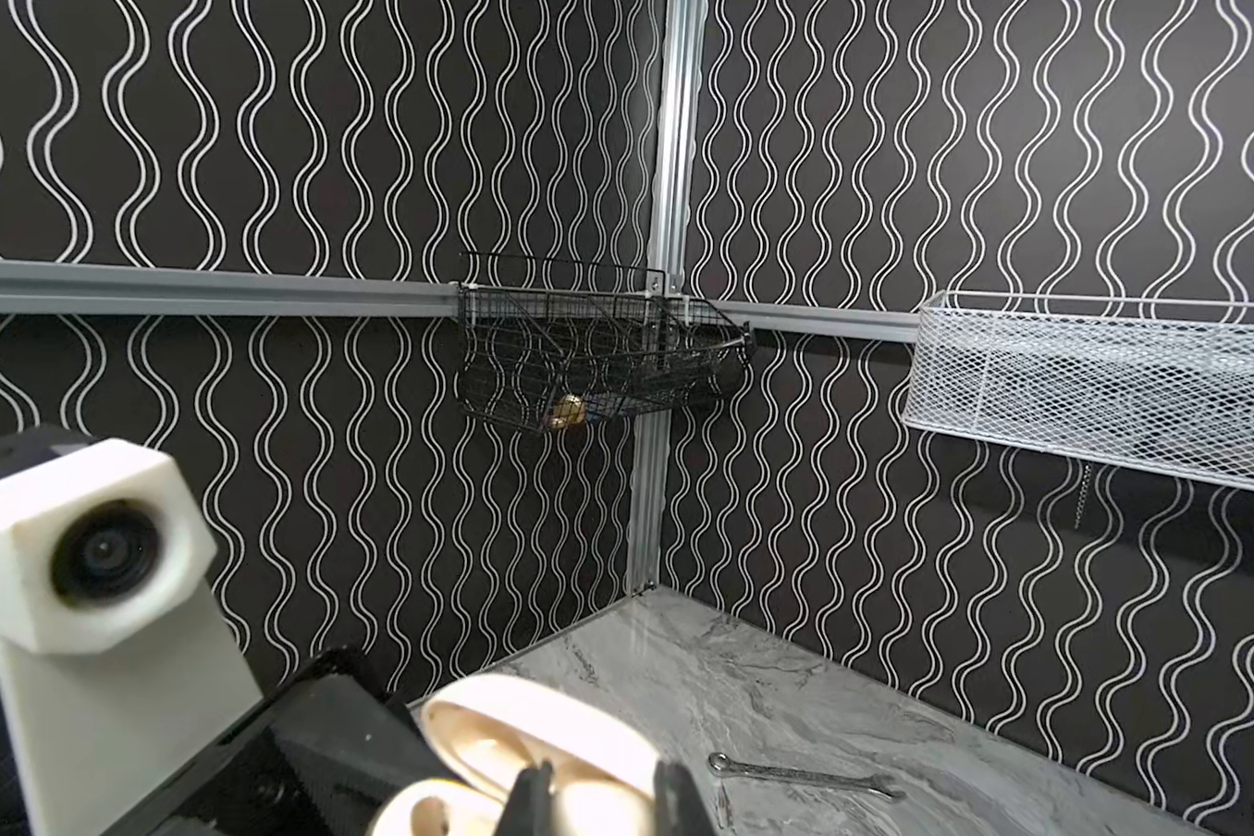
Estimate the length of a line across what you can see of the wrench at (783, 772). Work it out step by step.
Actual span ≈ 17.1 cm
Endpoints: (708, 763), (892, 787)
Apparent span = sqrt((892 - 708)^2 + (787 - 763)^2) = 186 px
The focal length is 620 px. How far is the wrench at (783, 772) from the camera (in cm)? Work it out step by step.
Depth = focal length * actual span / apparent span = 620 * 17.1 / 186 = 57.0 cm
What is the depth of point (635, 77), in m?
0.787
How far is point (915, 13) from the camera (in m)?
0.668
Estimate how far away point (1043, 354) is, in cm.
50.7
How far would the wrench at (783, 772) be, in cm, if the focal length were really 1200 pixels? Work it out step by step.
Depth = focal length * actual span / apparent span = 1200 * 17.1 / 186 = 110.3 cm
